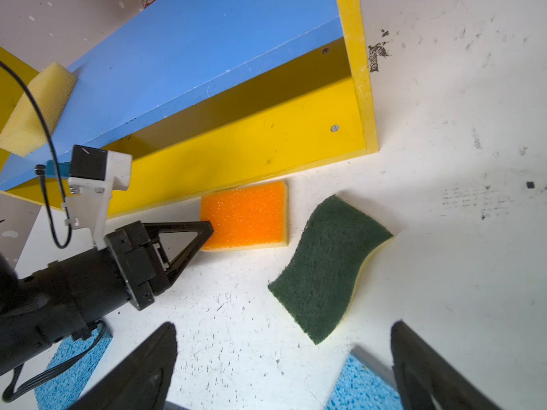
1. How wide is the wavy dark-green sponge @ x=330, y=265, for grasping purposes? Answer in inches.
2.4 inches wide.
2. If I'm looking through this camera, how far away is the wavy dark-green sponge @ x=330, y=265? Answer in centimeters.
Somewhere near 21.0 centimeters.
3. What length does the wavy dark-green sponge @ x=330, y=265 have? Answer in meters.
Around 0.111 meters long.
